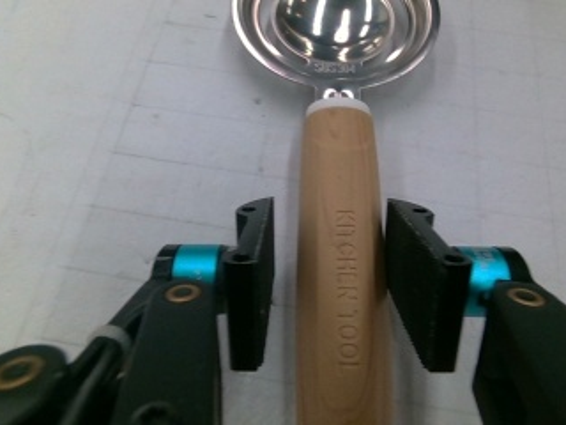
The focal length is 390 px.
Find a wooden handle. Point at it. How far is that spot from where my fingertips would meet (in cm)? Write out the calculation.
Where the fingertips would meet: pixel (326, 238), depth ≈ 11.4 cm
Wooden handle: pixel (344, 386), depth ≈ 8.7 cm
Forward = object depth − fingertip depth = 8.7 − 11.4 = -2.7 cm
Right of the fingertips ≈ 0.2 cm
Down from the fingertips ≈ 3.2 cm
Straight-line distance = √(forward² + right² + down²) = √((-2.7)² + 0.2² + 3.2²) = 4.2 cm
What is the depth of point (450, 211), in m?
0.13
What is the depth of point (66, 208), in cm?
12.1
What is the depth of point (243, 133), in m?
0.14
